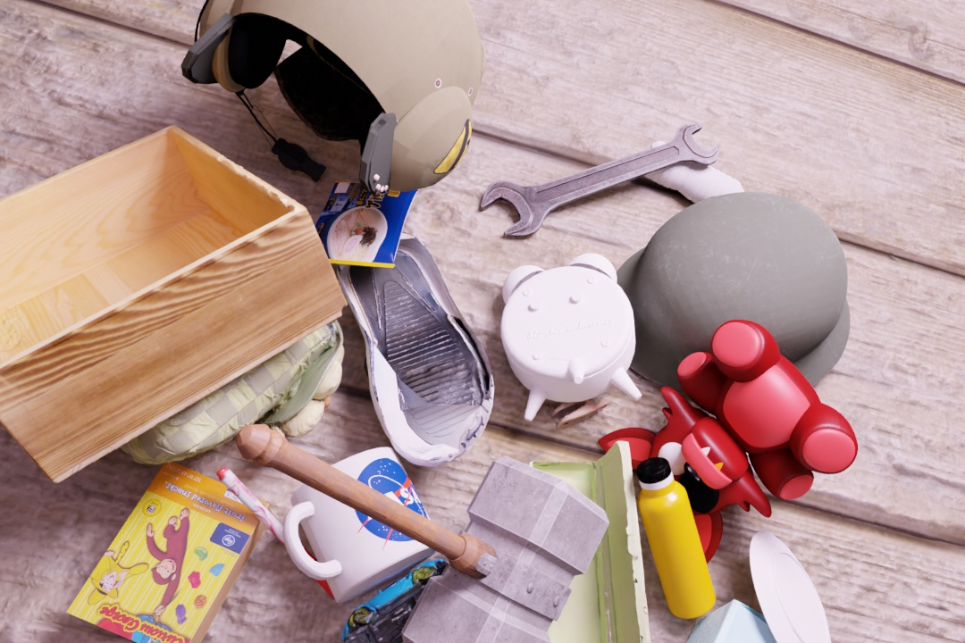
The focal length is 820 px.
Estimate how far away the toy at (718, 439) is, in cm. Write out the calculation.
Endpoints: (702, 551), (847, 419)
Physical size ≈ 17.5 cm
Apparent size = √((847 - 702)² + (551 - 419)²) = 196 px
Distance from the camera = focal length × physical size / apparent size = 820 × 17.5 / 196 = 73.2 cm
